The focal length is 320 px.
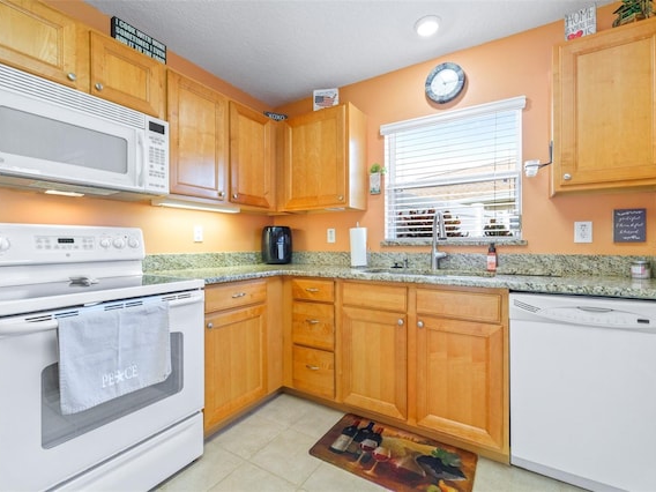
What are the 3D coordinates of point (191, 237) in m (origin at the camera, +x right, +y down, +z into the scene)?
(-0.99, -0.06, 2.30)

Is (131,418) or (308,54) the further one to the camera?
(308,54)

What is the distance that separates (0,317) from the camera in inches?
40.0

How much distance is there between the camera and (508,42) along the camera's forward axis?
2.06 meters

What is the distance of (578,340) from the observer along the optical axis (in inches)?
55.3

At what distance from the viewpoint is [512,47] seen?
2.05 meters

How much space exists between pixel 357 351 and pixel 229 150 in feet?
5.26

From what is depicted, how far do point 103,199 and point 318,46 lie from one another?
65.3 inches

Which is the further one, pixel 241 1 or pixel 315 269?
pixel 315 269

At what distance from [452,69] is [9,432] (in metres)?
2.89

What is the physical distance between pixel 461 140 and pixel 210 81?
193cm

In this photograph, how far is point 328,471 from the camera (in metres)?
1.56

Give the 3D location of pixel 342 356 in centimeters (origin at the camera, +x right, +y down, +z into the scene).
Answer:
(9, 71, 206)

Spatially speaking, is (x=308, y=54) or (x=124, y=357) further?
(x=308, y=54)

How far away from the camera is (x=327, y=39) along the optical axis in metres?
2.07

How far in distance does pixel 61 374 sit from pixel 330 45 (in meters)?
2.27

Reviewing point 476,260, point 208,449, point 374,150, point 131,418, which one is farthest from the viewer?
point 374,150

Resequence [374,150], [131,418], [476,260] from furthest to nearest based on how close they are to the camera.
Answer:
[374,150] → [476,260] → [131,418]

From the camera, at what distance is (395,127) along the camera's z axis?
242 centimetres

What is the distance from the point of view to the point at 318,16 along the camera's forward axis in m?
1.86

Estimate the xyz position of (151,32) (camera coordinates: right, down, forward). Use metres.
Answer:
(-1.11, -1.34, 2.00)

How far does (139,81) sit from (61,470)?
177 centimetres

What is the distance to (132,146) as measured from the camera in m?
1.63
